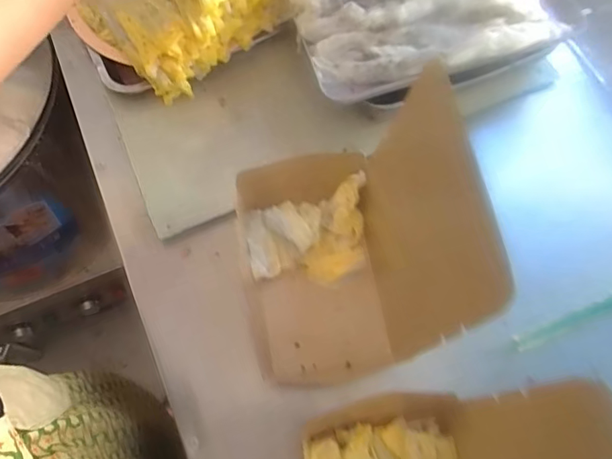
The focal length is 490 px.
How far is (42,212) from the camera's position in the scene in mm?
737

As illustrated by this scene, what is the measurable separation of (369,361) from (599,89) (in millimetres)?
428

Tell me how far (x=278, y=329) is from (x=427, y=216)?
0.197 metres

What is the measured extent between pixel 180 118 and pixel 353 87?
0.213m

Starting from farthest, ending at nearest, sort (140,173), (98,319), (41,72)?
(98,319), (41,72), (140,173)

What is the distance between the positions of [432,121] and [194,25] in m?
0.278

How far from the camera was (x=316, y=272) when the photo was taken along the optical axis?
521 millimetres

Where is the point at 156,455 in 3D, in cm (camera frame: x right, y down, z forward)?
(-18.3, 27.9, 57.4)

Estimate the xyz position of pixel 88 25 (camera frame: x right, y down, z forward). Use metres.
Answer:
(-0.278, -0.259, 0.620)

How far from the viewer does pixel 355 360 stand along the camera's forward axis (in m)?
0.478

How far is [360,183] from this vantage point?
1.711 feet

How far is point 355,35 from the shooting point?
54.7cm

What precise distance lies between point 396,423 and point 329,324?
0.367 ft

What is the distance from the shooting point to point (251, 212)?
535 millimetres

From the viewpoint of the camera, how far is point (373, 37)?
54.4 cm

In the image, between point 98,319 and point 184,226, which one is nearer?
point 184,226

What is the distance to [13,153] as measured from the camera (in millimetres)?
649

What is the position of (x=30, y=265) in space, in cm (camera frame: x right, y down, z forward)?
(-48.5, 6.4, 82.3)

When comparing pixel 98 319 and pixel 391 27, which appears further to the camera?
pixel 98 319

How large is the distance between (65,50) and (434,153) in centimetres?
49.1

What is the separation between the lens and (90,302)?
3.226 feet

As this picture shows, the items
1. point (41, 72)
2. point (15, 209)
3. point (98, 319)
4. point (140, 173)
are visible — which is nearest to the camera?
point (140, 173)
